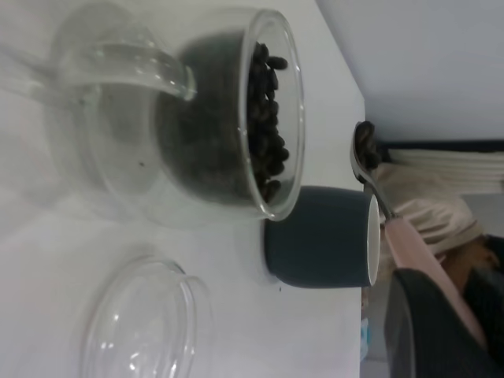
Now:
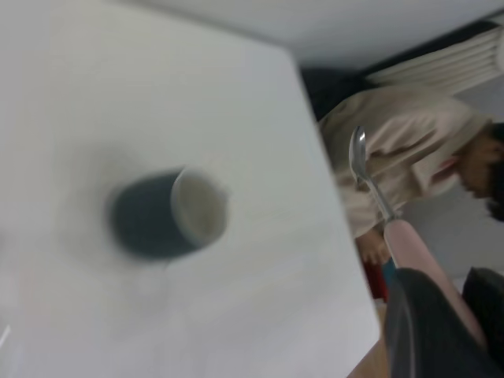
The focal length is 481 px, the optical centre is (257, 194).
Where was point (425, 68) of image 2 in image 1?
[443, 163]
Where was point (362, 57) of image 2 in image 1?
[399, 132]
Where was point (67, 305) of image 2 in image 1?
[229, 303]
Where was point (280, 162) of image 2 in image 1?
hidden
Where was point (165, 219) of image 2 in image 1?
[351, 242]
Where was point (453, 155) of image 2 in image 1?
[444, 253]
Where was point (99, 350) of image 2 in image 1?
[236, 366]
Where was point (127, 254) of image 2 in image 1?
[267, 262]
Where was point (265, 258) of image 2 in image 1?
[326, 303]
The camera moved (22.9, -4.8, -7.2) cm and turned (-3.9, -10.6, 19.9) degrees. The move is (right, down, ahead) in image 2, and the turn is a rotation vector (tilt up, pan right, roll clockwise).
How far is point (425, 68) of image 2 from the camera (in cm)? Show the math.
Same point in image 1: (443, 163)
Lens distortion: small
With the camera's turn undone = (443, 163) rotated by (3.9, 10.6, -19.9) degrees = (525, 41)
Shift in x = 525 − 425 = 100 px
Pixels from centre = 525 − 257 = 268 px
Depth = (focal length × move right − pixels from centre × move ahead) / shift = (481 × 22.9 − 268 × (-7.2)) / 100 = (11014.9 − (-1929.6)) / 100 = 12944.5 / 100 = 129.4 cm
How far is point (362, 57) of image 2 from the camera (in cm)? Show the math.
Same point in image 1: (399, 132)
Lens distortion: small
With the camera's turn undone = (399, 132) rotated by (3.9, 10.6, -19.9) degrees = (464, 28)
Shift in x = 464 − 362 = 102 px
Pixels from centre = 464 − 257 = 207 px
Depth = (focal length × move right − pixels from centre × move ahead) / shift = (481 × 22.9 − 207 × (-7.2)) / 102 = (11014.9 − (-1490.4)) / 102 = 12505.3 / 102 = 122.6 cm
